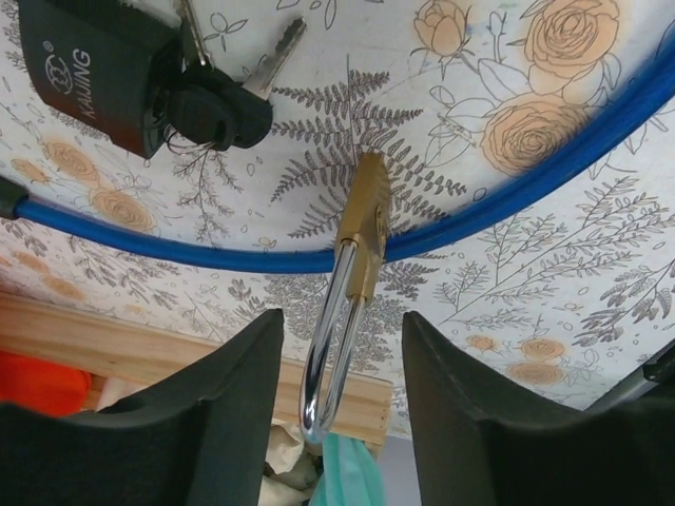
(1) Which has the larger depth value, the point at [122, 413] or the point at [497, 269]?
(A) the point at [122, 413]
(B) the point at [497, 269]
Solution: B
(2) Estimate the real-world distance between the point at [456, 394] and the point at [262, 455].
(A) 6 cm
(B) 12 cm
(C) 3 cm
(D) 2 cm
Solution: A
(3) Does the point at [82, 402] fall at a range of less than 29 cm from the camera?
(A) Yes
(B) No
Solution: B
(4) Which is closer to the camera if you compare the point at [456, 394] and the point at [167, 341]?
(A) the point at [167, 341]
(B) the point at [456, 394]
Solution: B
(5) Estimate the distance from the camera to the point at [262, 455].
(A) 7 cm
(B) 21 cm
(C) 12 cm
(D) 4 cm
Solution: C
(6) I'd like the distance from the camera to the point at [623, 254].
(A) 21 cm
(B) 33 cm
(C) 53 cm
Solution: A
